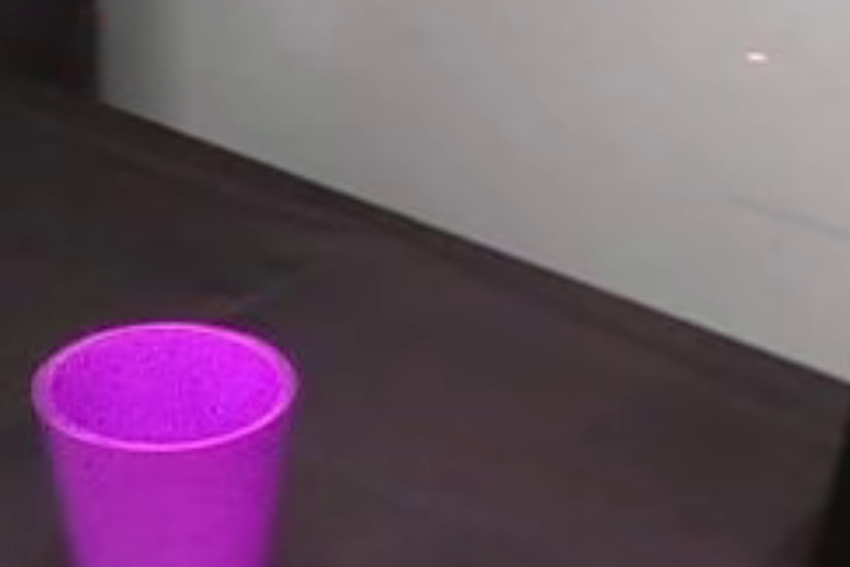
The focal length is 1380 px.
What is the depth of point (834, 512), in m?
0.404
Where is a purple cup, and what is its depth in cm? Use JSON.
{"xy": [159, 414], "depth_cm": 38.9}
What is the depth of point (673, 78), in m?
0.849
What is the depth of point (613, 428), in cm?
50.8
